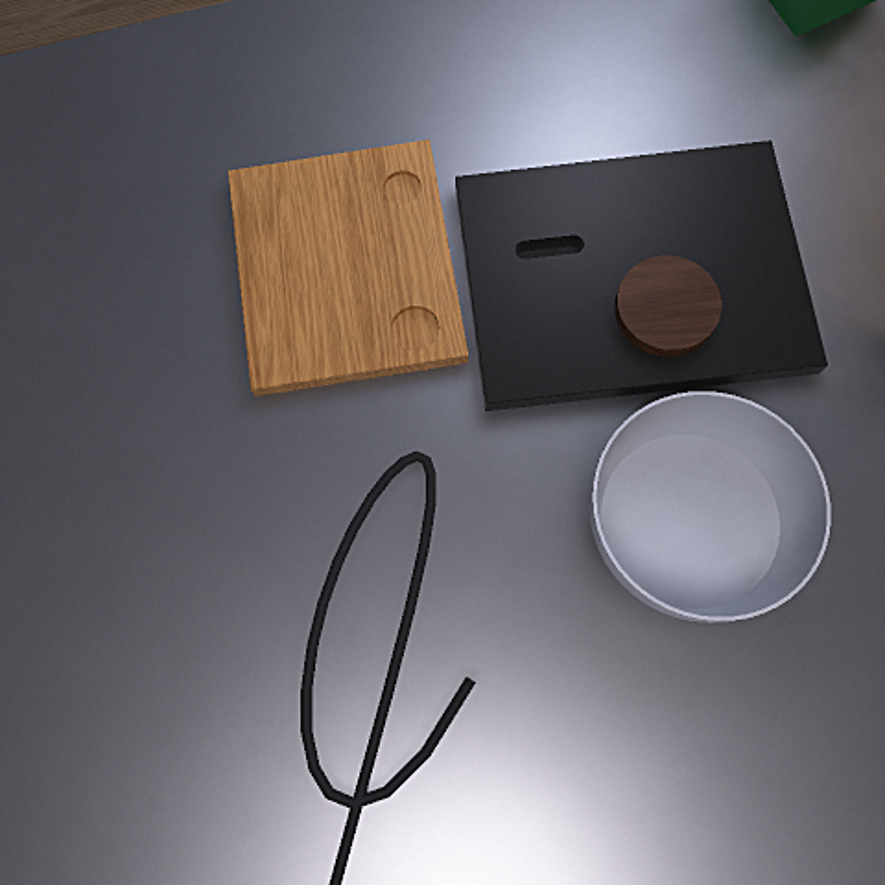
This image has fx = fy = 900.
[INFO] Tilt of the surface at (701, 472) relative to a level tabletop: 0 degrees
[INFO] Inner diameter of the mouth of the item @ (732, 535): 3.9 in
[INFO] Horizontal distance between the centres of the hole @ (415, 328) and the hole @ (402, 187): 3.2 in
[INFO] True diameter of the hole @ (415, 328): 1.0 in
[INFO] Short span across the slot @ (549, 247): 0.4 in
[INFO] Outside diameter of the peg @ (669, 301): 2.0 in
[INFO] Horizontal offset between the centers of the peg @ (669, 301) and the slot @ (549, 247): 2.6 in
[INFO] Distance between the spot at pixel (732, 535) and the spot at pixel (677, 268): 5.2 in
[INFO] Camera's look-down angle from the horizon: 74 degrees
